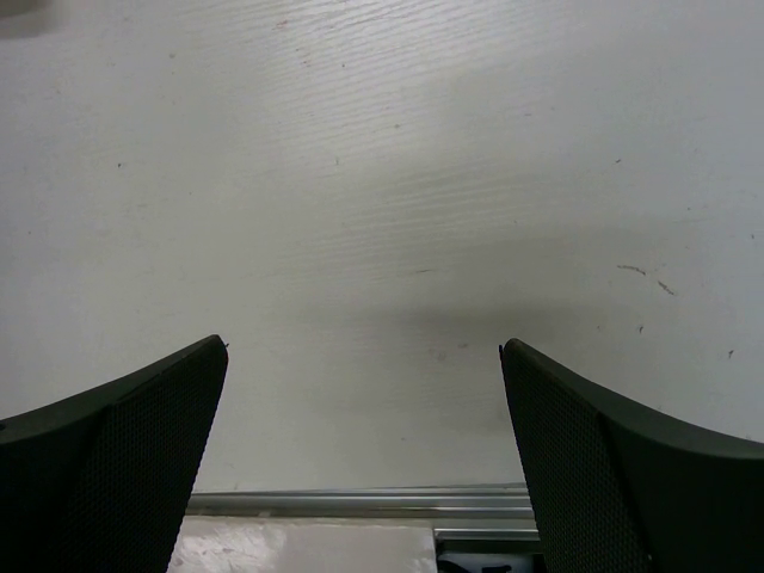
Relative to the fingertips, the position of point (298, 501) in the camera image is lower.
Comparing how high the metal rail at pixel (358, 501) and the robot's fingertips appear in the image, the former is lower.
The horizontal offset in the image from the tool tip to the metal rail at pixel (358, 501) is 1.1 cm left.
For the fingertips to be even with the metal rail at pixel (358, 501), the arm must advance 1.5 cm.
